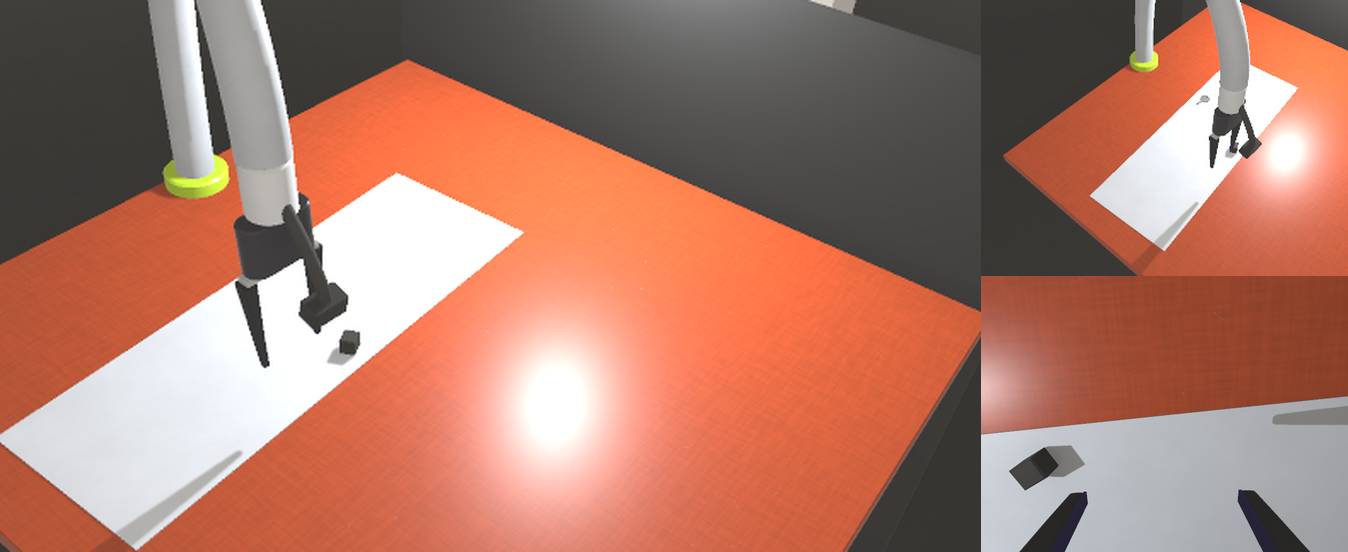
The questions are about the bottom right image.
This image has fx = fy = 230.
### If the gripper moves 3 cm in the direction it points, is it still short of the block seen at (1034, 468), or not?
yes

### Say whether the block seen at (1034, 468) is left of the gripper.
yes

